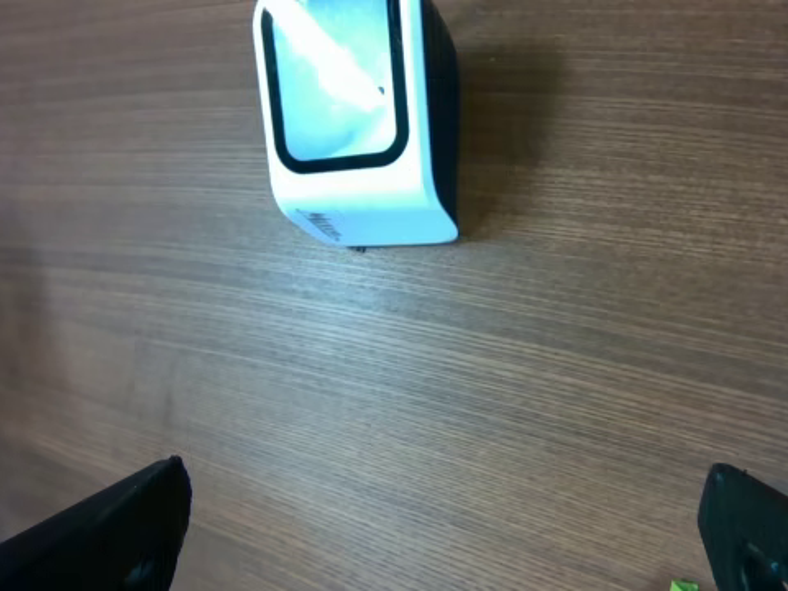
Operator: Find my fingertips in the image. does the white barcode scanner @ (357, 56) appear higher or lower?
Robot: higher
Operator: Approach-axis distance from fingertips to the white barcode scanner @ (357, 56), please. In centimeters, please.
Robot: 18.9 cm
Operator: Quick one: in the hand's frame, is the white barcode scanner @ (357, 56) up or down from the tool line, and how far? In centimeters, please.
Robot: 6.9 cm up
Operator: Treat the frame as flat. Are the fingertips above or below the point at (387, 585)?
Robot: above
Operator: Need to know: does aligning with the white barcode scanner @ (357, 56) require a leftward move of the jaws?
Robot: yes
